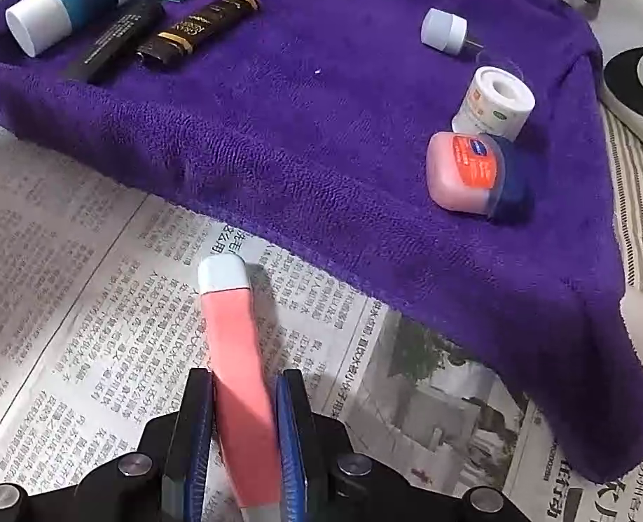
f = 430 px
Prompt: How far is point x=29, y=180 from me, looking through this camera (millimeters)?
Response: 151 mm

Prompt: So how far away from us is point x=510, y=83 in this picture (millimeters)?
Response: 164 mm

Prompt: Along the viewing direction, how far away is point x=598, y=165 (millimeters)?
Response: 148 mm

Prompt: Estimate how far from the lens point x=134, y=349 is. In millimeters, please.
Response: 125 mm

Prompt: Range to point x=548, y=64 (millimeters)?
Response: 208 mm

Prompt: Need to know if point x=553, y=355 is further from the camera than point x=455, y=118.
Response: no

